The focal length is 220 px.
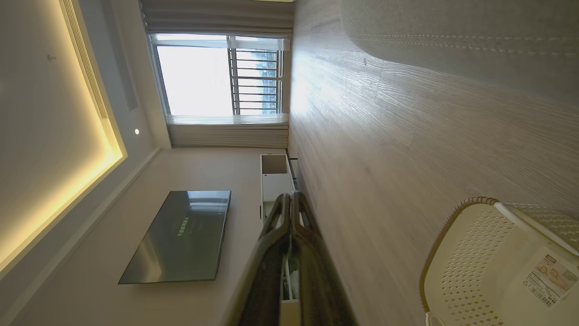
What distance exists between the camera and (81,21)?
234.6cm

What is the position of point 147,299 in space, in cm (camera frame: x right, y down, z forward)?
(-106.4, 103.5, 165.4)

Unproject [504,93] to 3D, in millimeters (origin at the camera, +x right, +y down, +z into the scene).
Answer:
(431, -140, 431)

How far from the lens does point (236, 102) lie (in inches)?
143.90

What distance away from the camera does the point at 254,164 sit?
10.754ft

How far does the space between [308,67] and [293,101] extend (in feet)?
3.372

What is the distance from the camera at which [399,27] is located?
0.232m

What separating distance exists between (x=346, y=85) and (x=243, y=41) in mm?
2551

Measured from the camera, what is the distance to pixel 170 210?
235.7 centimetres

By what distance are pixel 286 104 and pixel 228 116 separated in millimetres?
990

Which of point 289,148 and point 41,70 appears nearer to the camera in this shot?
point 41,70

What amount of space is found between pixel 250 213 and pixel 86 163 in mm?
2071

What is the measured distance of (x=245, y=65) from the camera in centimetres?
341.7

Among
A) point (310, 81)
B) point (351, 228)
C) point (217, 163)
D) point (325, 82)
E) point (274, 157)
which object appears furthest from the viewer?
point (217, 163)

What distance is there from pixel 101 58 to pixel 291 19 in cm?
248.0

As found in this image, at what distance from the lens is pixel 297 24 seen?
258.8cm

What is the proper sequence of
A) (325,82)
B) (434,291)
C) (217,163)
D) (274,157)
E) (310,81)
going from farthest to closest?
(217,163) > (274,157) > (310,81) > (325,82) > (434,291)

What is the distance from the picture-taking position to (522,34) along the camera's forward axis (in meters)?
0.117

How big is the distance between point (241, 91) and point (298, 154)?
5.106ft

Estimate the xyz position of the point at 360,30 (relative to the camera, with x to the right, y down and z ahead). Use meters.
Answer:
(0.099, -0.184, 0.307)

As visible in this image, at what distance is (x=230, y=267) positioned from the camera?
185.9 cm

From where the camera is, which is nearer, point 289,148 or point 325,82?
point 325,82

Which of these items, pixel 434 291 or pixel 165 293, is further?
pixel 165 293
